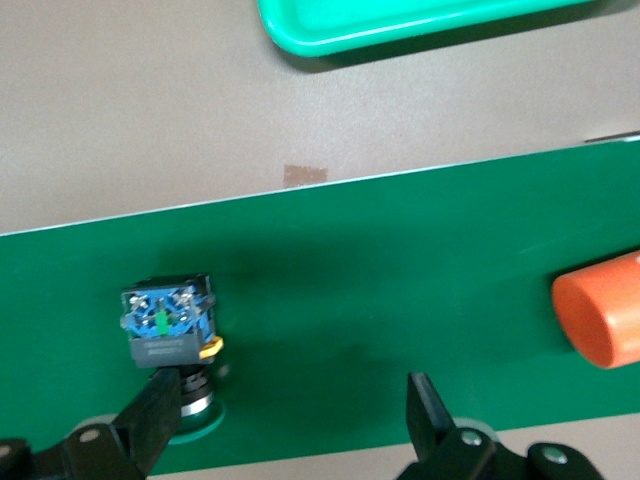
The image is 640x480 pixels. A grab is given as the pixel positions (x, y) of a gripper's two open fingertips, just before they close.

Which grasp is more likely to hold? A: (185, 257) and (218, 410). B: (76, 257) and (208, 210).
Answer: A

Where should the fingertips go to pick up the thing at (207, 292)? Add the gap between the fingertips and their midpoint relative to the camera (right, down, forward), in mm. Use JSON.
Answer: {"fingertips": [[121, 357], [249, 314]], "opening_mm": 73, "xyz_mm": [-71, 49, 200]}

